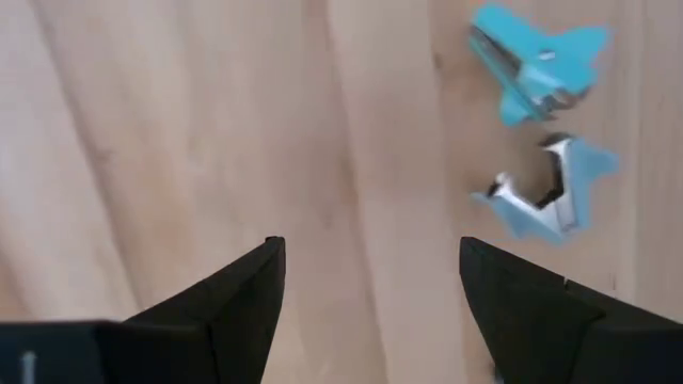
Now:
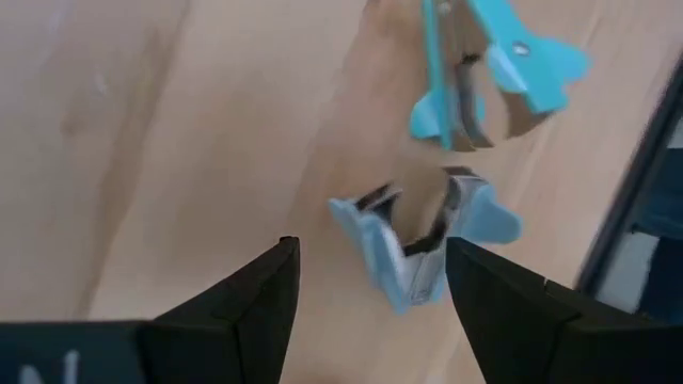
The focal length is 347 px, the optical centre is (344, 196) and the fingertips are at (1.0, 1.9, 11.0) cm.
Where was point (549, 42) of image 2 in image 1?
[566, 34]
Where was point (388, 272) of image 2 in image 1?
[532, 226]
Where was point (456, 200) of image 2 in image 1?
[558, 158]
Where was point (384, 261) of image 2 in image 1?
[522, 220]
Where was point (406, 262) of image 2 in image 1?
[543, 212]
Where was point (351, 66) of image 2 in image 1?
[443, 105]
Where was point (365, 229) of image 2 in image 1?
[497, 207]
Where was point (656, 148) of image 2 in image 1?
out of view
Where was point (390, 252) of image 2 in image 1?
[526, 212]
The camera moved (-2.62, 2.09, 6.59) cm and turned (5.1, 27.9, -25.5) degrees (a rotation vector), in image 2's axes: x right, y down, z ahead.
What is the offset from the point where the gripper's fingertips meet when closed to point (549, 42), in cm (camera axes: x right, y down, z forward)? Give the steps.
Same point in image 1: (566, 34)
Lens distortion: small
Corrected for the turn = (566, 34) rotated by (-5.1, -27.9, 25.5) degrees = (405, 150)
Shift in x = 405 − 549 = -144 px
Pixels from centre = 405 − 344 = 61 px
Depth = (focal length × move right − pixels from centre × move ahead) / shift = (347 × (-2.62) − 61 × 6.59) / (-144) = (-909.14 − 401.99) / (-144) = -1311.13 / (-144) = 9.1 cm
Right of the camera = (x − centre x) × depth / focal length = (549 − 344) × 9.1 / 347 = 5.4 cm
Down from the camera = (y − centre y) × depth / focal length = (42 − 196) × 9.1 / 347 = -4.0 cm
From the fingertips = (right, down, depth) − fingertips = (5.4, -4.0, 9.1) − (1.0, 1.9, 11.0) = (4.4, -5.9, -1.9) cm
Between the fingers? no
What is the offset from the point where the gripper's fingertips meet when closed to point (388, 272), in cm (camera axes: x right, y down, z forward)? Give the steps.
Same point in image 1: (532, 226)
Lens distortion: small
Corrected for the turn = (532, 226) rotated by (-5.1, -27.9, 25.5) degrees = (320, 288)
Shift in x = 320 − 388 = -68 px
Pixels from centre = 320 − 344 = -24 px
Depth = (focal length × move right − pixels from centre × move ahead) / shift = (347 × (-2.62) − (-24) × 6.59) / (-68) = (-909.14 − (-158.16)) / (-68) = -750.98 / (-68) = 11.0 cm
Right of the camera = (x − centre x) × depth / focal length = (388 − 344) × 11.0 / 347 = 1.4 cm
Down from the camera = (y − centre y) × depth / focal length = (272 − 196) × 11.0 / 347 = 2.4 cm
From the fingertips = (right, down, depth) − fingertips = (1.4, 2.4, 11.0) − (1.0, 1.9, 11.0) = (0.4, 0.5, 0.0) cm
Between the fingers? yes
